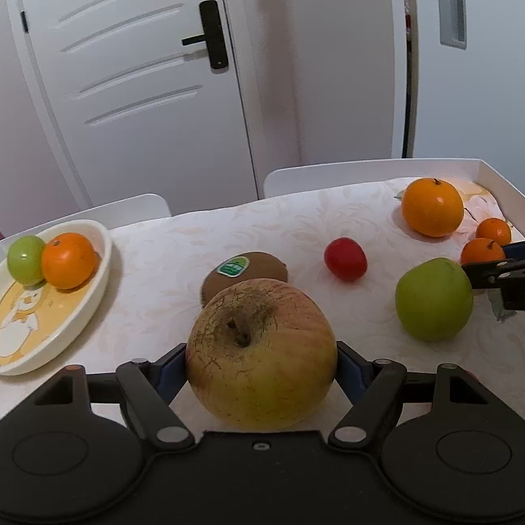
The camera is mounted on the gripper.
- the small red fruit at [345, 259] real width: 30 millimeters
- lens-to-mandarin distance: 230 millimeters
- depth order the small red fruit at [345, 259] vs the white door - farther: the white door
